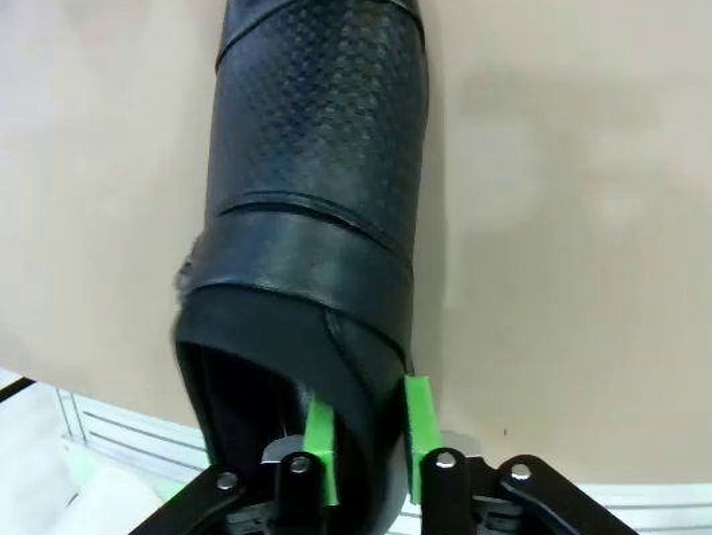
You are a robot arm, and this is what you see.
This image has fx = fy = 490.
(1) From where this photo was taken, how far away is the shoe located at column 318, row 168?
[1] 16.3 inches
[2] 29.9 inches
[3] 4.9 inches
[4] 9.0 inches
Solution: 3
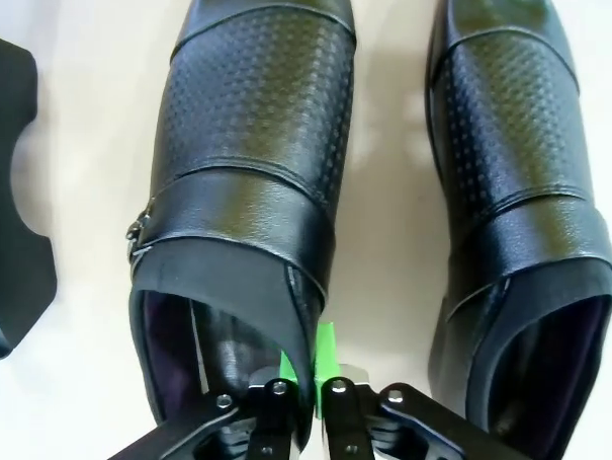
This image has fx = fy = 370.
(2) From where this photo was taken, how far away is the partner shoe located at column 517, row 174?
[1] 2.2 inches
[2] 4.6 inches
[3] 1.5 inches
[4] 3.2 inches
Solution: 2
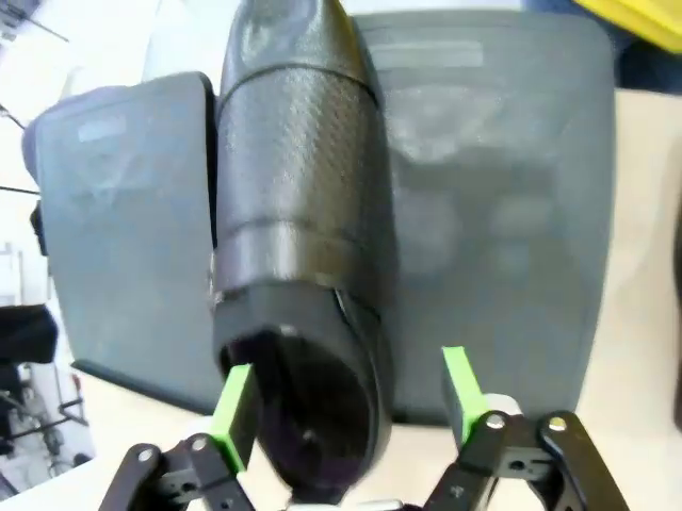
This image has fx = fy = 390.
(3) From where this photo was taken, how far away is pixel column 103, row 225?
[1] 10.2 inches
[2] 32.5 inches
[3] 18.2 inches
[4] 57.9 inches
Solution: 1
